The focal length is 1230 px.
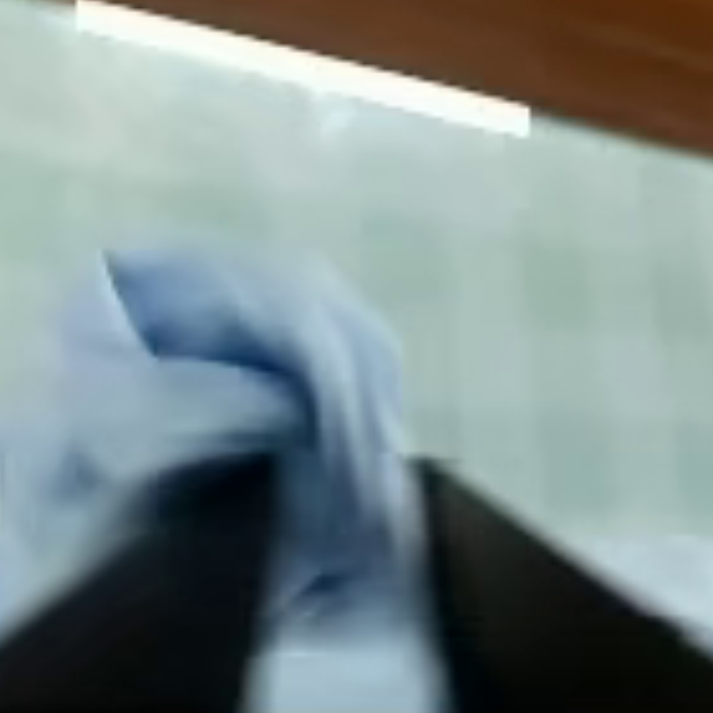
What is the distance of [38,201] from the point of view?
1.241ft

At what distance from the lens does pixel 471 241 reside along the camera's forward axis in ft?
1.562

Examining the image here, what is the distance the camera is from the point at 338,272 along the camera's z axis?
43.6 cm

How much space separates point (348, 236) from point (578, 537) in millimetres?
144

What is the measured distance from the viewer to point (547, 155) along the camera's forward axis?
51.6cm

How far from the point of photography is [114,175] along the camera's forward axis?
0.396 m

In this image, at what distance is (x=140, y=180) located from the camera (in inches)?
15.75

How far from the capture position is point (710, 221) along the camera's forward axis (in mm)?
566

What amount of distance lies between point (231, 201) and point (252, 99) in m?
0.042

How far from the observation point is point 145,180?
401 mm

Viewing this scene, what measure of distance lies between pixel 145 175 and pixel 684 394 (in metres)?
0.252

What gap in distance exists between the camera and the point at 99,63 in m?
0.402

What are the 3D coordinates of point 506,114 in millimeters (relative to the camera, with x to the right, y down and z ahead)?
(63, -101, 506)

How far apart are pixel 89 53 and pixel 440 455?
0.184m

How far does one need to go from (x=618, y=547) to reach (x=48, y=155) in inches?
10.17

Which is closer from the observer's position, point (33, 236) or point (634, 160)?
point (33, 236)

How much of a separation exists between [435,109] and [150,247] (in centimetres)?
14.8

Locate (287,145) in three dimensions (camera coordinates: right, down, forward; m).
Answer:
(-0.025, -0.076, 0.439)

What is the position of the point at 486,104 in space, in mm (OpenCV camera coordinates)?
(54, -104, 502)

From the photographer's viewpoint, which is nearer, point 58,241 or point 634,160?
point 58,241
